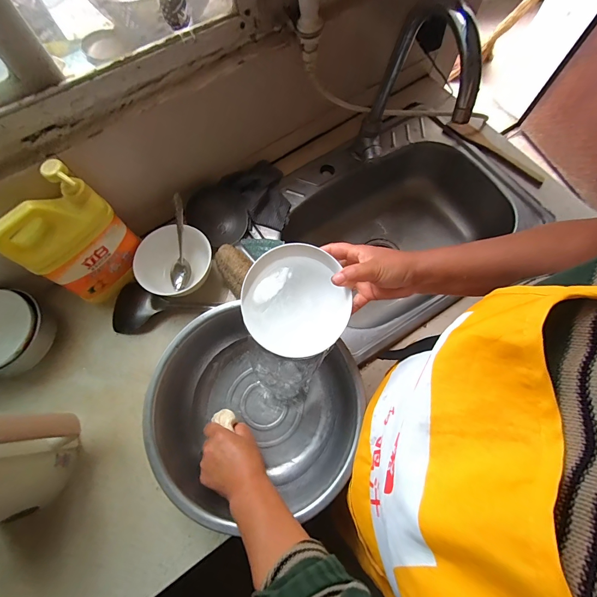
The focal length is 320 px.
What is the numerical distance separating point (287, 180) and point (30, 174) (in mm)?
436

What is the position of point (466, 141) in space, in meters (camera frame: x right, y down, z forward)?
(0.379, -0.354, 0.723)

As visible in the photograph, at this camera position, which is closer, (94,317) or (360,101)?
(94,317)

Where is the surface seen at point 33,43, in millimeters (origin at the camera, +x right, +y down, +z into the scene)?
(-309, -296, 374)

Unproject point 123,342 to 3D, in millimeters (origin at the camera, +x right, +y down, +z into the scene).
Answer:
(-323, 81, 592)

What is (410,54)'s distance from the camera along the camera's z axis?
0.723 meters

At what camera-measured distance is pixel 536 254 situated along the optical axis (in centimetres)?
35.9

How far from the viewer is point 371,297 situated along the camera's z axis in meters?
0.432

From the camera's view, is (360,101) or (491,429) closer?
(491,429)

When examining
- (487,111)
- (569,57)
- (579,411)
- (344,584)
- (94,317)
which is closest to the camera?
(579,411)

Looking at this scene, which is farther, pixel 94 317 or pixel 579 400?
pixel 94 317

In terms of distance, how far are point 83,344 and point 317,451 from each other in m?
0.462

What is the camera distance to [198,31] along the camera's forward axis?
1.451 feet

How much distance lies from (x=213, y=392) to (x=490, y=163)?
74.6 cm

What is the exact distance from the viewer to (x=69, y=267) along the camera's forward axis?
1.618ft

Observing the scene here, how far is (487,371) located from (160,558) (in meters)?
0.548

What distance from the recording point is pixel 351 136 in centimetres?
73.1

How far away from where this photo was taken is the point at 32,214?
43.2 centimetres

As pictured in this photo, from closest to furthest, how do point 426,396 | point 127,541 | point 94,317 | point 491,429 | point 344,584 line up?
point 491,429, point 426,396, point 344,584, point 127,541, point 94,317

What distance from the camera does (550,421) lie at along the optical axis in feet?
0.589

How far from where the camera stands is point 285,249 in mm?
396

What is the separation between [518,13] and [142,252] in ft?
7.358

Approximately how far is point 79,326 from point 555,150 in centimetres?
201.9
